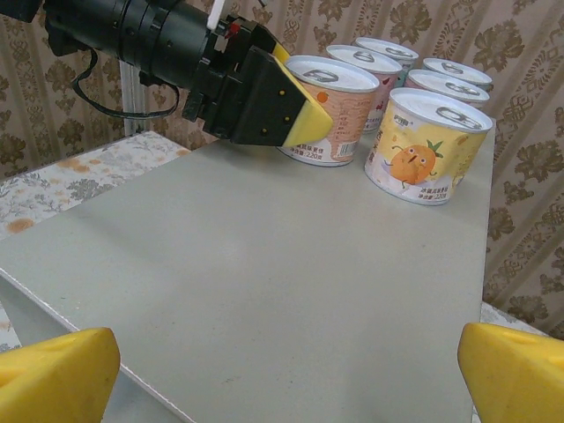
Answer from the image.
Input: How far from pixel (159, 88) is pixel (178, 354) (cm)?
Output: 91.7 cm
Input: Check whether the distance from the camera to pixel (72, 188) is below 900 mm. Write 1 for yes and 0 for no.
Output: 1
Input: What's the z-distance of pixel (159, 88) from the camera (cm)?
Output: 91.1 cm
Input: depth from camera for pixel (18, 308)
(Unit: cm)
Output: 15.5 cm
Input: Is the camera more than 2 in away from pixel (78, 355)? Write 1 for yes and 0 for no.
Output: 1
